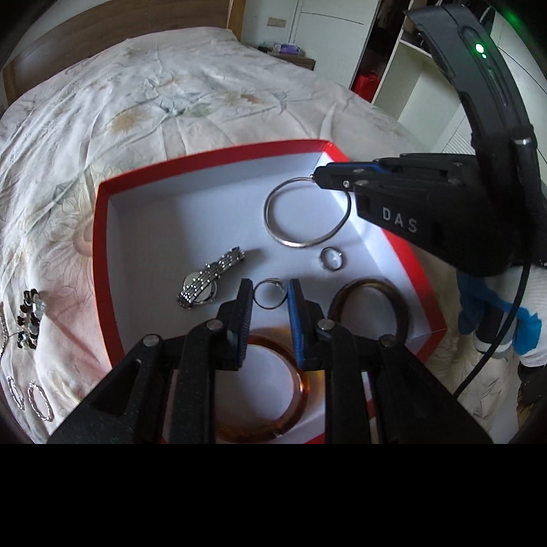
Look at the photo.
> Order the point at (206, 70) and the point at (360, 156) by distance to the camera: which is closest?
point at (360, 156)
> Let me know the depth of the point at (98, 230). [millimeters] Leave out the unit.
99
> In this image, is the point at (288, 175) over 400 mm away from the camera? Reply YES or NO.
NO
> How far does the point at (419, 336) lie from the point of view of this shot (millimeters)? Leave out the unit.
124
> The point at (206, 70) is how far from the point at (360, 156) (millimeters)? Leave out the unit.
448
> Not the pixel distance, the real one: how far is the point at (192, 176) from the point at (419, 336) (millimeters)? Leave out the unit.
228
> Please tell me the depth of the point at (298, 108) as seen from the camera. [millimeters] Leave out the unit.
287
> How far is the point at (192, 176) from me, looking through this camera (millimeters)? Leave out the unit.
153
